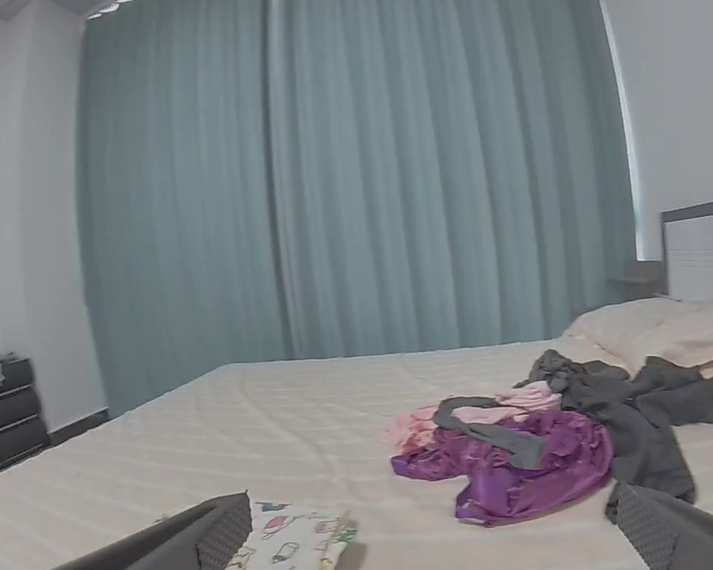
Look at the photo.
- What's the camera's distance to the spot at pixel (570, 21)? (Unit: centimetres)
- 157.2 centimetres or so.
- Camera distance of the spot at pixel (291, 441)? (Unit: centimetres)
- Roughly 86.1 centimetres from the viewpoint.
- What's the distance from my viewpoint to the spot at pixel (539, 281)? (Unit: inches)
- It's about 68.6 inches away.
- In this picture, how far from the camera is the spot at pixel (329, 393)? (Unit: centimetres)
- 120.1 centimetres from the camera.
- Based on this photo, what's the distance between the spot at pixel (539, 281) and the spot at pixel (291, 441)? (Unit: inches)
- 55.1 inches or so.
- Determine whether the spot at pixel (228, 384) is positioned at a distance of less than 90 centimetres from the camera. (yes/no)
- No.
